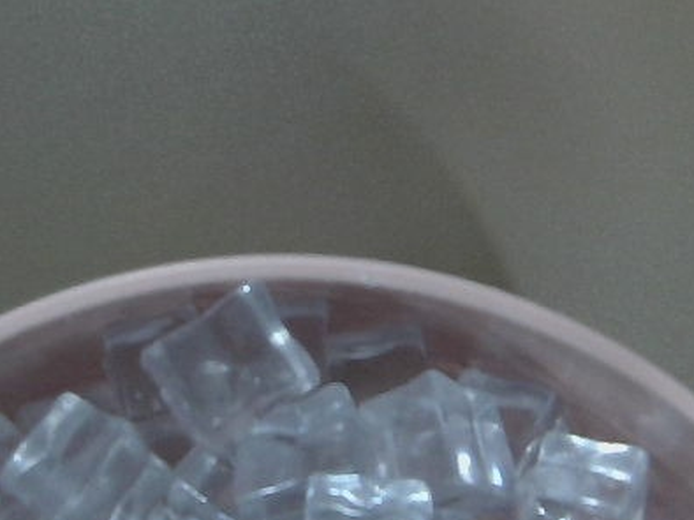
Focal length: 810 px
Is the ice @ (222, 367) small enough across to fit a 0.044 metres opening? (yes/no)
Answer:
Yes
